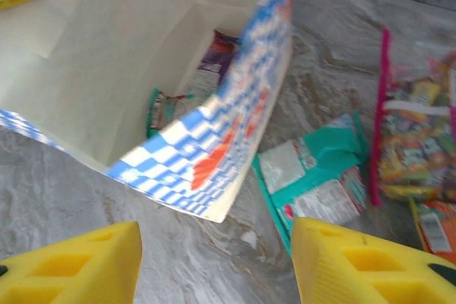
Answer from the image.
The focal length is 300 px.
Input: A person stands opposite the camera, facing it. Is 'reach left from the purple-white packet at (216, 54)' the right advice for getting the teal-white packet at (311, 175)?
Output: yes
Input: Which vertical edge of the frame is the closest one to the teal-white packet at (311, 175), left or right?
Output: right
Input: Calling sorted(objects, key=lambda o: o.y) on pixel coordinates with y pointing down, which is last, the purple-white packet at (216, 54) or the teal-white packet at (311, 175)?
Output: the teal-white packet
